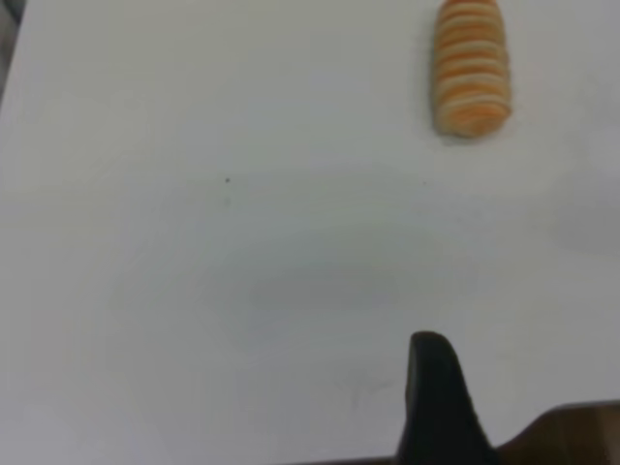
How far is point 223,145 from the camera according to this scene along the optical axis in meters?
0.510

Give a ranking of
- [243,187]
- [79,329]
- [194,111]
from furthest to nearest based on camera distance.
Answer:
[194,111] → [243,187] → [79,329]

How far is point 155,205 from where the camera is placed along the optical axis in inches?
19.12

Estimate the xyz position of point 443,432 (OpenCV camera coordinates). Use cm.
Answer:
(1.9, 2.9, 8.9)

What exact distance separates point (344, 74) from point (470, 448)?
0.489 meters

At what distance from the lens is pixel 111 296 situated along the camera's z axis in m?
0.452

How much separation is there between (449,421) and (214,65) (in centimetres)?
50.9

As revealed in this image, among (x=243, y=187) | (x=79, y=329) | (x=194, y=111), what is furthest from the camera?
(x=194, y=111)

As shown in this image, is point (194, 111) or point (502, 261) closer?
point (502, 261)

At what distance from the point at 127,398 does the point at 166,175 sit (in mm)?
184

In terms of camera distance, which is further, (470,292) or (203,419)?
(470,292)

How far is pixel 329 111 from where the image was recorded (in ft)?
1.709

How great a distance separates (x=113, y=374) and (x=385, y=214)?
23.4 cm

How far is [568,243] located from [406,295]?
0.131m

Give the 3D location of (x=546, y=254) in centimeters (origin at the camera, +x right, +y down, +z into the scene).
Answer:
(17.3, 1.1, 44.9)

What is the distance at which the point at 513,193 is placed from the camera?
0.475 meters

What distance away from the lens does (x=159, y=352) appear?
0.430 m

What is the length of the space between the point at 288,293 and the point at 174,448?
5.17 inches

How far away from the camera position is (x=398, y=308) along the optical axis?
43.4cm

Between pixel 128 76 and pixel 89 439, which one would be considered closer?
pixel 89 439

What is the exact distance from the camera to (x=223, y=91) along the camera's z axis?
0.536m

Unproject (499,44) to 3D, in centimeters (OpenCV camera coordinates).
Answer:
(15.4, -16.5, 50.5)

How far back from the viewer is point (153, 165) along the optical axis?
0.504 meters
